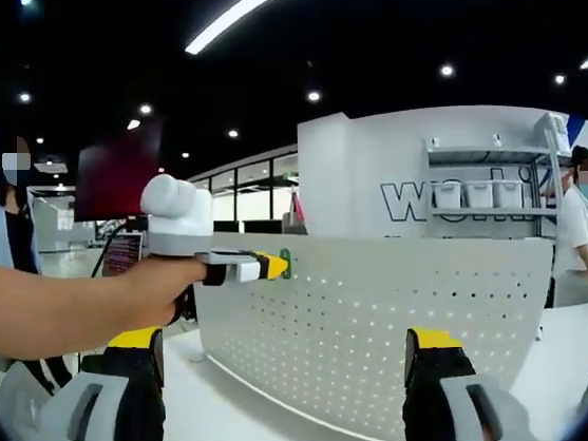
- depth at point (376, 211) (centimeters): 263.4
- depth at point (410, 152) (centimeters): 236.4
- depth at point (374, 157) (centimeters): 264.0
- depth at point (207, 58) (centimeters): 202.2
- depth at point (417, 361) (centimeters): 6.9
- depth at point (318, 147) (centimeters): 283.3
